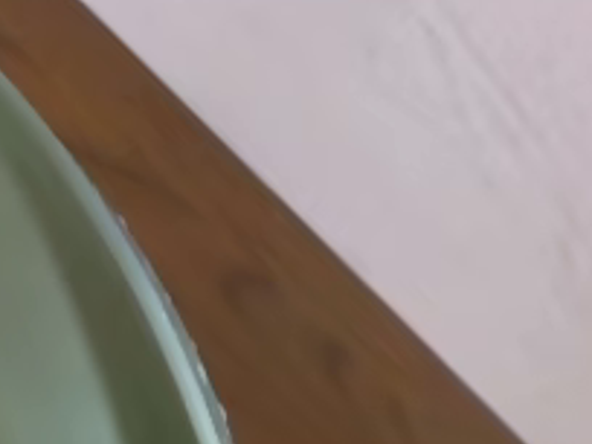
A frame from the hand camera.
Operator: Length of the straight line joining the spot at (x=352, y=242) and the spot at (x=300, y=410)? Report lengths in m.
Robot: 0.135 m
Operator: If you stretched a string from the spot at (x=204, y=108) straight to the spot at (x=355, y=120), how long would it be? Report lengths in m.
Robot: 0.088 m
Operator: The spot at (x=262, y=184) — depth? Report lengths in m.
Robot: 0.603 m
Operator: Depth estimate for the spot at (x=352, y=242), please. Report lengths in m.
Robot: 0.633 m
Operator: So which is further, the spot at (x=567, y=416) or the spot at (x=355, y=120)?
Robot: the spot at (x=567, y=416)
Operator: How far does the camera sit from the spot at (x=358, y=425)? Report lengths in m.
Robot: 0.592 m
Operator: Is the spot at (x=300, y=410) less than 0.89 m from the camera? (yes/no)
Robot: yes
